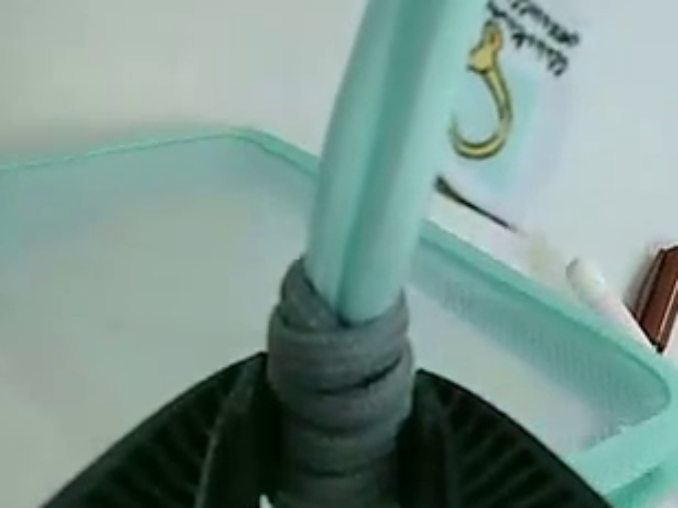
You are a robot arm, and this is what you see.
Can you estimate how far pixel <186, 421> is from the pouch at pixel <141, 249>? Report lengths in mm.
237 millimetres
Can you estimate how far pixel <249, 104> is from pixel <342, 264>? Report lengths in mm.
253 millimetres
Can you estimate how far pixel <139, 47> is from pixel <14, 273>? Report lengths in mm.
92 millimetres
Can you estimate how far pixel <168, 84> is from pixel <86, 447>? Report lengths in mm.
129 millimetres
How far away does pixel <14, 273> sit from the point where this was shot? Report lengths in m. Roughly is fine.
0.34 metres
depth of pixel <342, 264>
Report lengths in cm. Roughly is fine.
12 centimetres
